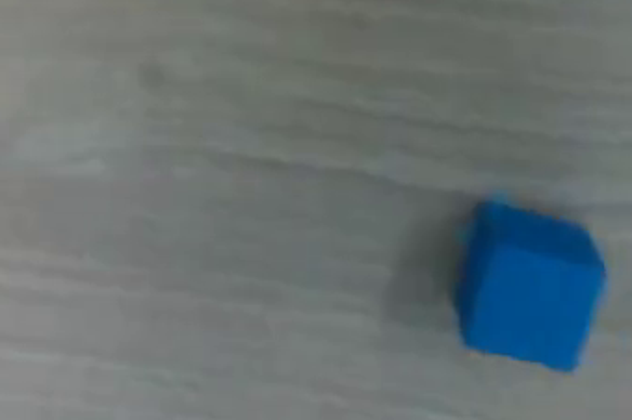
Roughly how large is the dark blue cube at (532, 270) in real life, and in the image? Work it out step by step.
Physical size ~ 3.3 cm
Endpoints: (508, 354), (548, 219)
Size in pixels = sqrt((548 - 508)**2 + (354 - 219)**2) = 141 px
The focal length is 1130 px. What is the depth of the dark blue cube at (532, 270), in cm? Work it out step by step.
Depth = focal length * physical size / size in pixels = 1130 * 3.3 / 141 = 26.4 cm
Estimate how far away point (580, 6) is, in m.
0.257
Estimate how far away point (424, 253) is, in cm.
27.4
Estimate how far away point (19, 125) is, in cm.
27.4
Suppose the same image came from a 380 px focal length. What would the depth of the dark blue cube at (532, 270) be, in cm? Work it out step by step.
Depth = focal length * physical size / size in pixels = 380 * 3.3 / 141 = 8.9 cm
